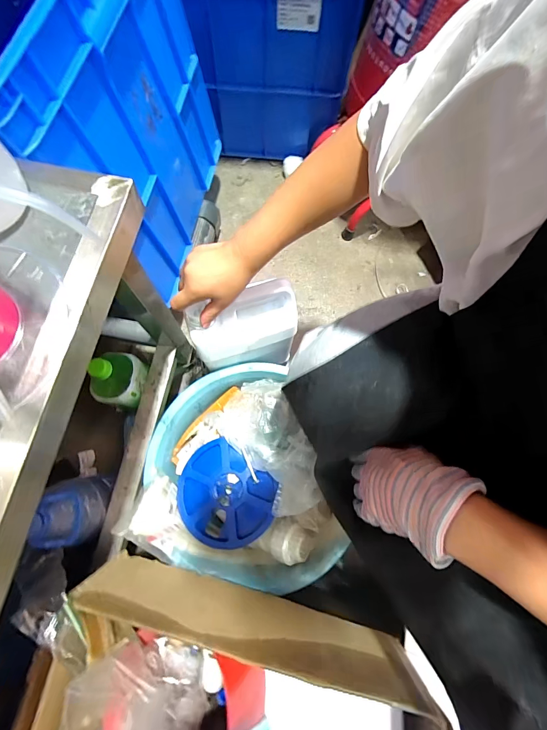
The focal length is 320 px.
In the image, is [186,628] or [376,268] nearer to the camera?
[186,628]

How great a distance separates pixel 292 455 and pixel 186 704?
33.1 cm

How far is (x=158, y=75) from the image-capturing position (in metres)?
0.516

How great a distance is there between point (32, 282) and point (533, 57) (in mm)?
349

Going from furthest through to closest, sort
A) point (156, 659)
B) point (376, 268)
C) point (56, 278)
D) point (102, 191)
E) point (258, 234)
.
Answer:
point (376, 268)
point (156, 659)
point (258, 234)
point (102, 191)
point (56, 278)

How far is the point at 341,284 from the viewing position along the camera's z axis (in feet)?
2.593

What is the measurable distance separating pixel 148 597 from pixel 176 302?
1.228 feet

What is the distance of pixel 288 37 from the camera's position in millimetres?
642

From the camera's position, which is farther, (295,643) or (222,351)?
(222,351)

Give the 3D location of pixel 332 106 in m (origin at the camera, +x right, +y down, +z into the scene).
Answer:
(0.143, -0.625, 0.771)

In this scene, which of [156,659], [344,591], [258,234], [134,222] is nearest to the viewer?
[134,222]

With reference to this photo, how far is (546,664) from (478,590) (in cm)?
5.4

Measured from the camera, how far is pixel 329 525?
531 mm

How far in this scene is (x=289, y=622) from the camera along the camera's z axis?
423 millimetres

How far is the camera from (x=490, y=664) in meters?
0.238

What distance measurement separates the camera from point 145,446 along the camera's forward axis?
0.546 meters

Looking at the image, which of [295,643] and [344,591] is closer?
[295,643]

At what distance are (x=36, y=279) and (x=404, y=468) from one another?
1.216 ft

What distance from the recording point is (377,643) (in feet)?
1.392

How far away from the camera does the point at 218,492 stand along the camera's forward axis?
0.539 meters

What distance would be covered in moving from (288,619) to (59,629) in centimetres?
27.0

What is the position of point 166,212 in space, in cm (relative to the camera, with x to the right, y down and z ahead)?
(-19.7, -28.0, 58.7)

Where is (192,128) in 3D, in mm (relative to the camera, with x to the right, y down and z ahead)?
(-161, -473, 636)
